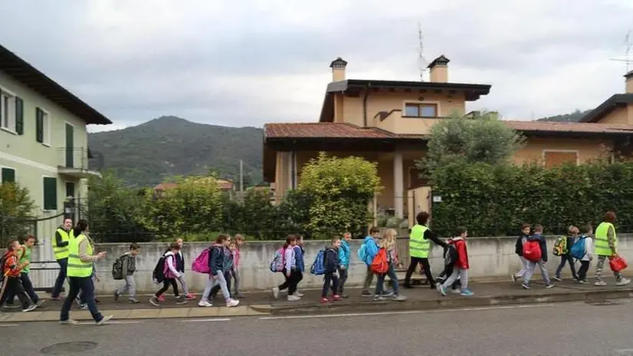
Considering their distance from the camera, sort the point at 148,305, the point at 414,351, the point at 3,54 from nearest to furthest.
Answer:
the point at 414,351 < the point at 148,305 < the point at 3,54

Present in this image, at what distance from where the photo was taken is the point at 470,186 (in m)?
15.0

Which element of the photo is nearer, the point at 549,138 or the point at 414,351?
the point at 414,351

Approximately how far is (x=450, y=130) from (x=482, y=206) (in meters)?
5.86

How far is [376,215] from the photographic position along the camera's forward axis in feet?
51.2

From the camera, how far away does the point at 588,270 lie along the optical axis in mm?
15469

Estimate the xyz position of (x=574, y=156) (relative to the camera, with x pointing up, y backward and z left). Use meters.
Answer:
(0.95, -24.52, -11.21)

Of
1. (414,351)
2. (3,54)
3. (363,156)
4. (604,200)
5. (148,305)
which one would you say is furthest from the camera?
(363,156)

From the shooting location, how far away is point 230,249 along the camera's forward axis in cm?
1232

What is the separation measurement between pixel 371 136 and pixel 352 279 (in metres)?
8.34

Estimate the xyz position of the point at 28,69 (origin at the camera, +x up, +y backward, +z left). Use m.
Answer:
(3.98, -20.70, 10.56)

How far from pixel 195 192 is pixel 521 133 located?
1395 centimetres

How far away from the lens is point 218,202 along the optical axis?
14.6m

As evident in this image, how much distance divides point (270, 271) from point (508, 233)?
6597mm

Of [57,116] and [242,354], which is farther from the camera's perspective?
[57,116]

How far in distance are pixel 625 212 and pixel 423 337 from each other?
10768mm

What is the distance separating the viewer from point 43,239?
48.0 ft

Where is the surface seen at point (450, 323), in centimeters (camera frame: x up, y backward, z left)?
(-245, -952, -227)

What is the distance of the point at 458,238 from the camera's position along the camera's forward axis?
12391 mm

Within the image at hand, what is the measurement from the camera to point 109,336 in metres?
8.93

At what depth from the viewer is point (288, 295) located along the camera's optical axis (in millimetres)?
12094

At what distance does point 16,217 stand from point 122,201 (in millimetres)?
2612

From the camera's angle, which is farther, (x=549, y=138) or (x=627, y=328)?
(x=549, y=138)
